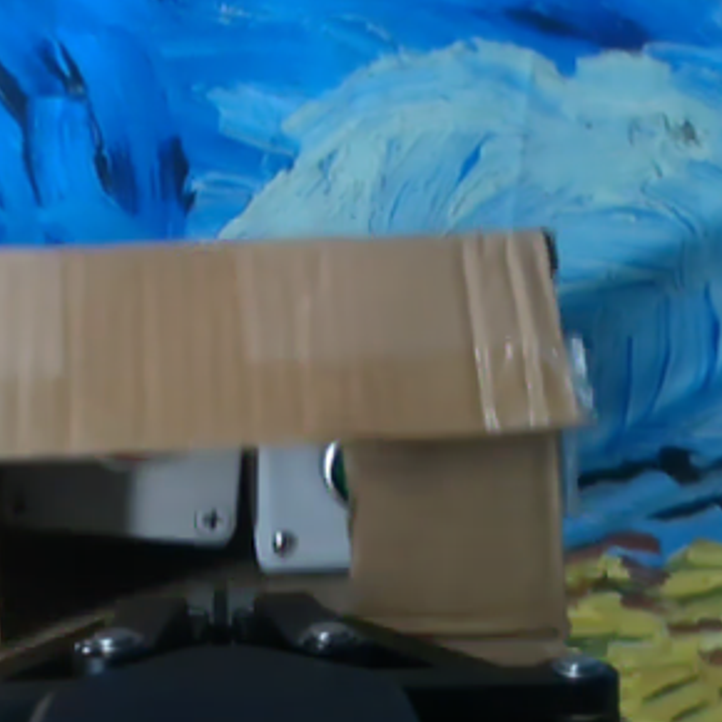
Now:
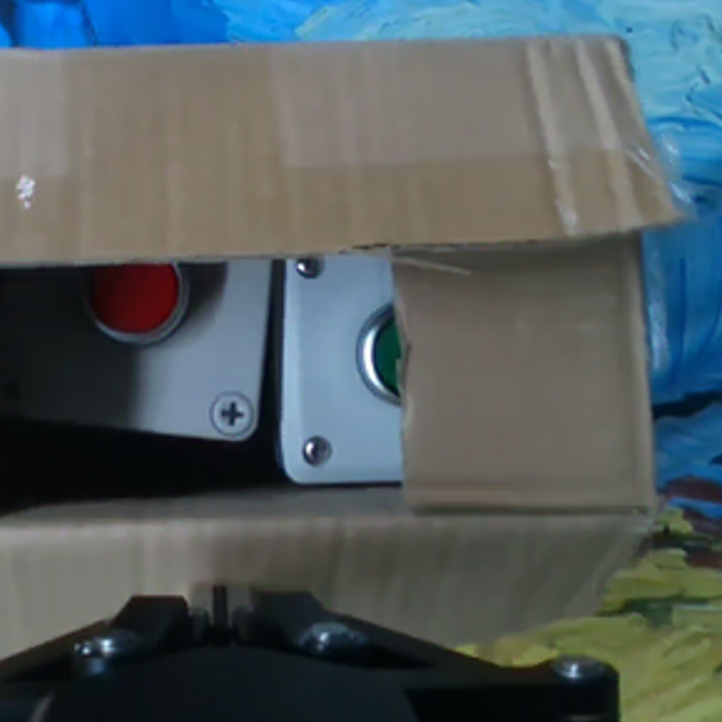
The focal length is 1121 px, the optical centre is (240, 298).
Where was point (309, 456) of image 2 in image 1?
[279, 548]
